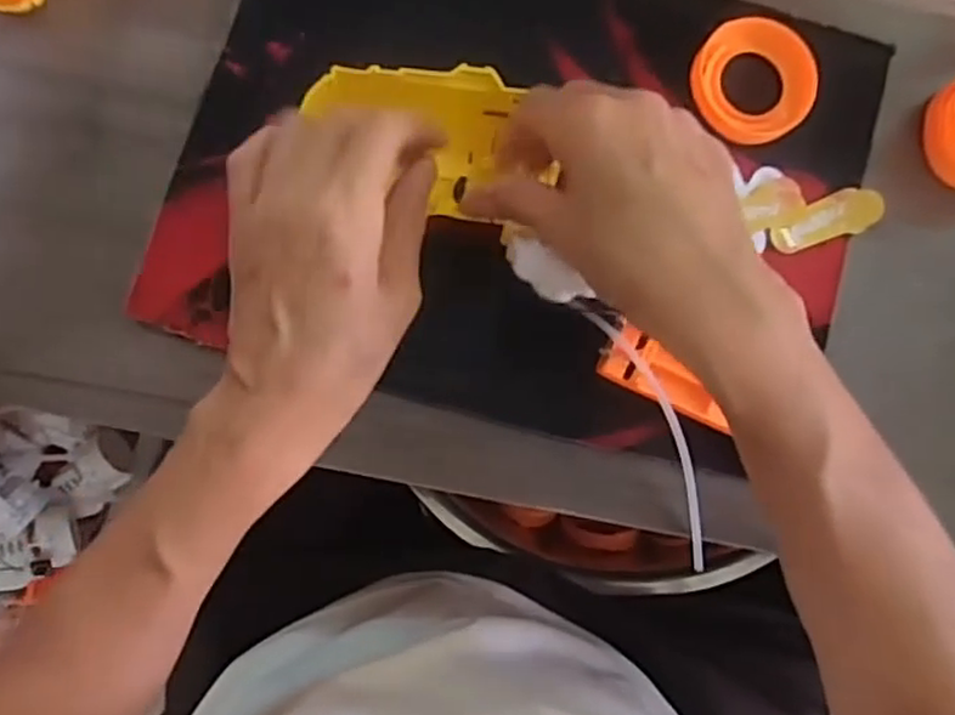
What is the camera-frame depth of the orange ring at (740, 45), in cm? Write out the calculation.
Edge pixels: (754, 16), (754, 146)
Actual size parallel to the image plane ≈ 6.2 cm
Size in pixels = 146 − 16 = 130 px
Focal length ≈ 800 px
Distance = focal length × actual size / size in pixels = 800 × 6.2 / 130 = 38.2 cm
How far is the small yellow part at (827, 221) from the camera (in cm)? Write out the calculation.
Edge pixels: (770, 236), (884, 202)
Actual size parallel to the image plane ≈ 5.7 cm
Size in pixels = √((884 − 770)² + (236 − 202)²) = 119 px
Distance = focal length × actual size / size in pixels = 800 × 5.7 / 119 = 38.3 cm
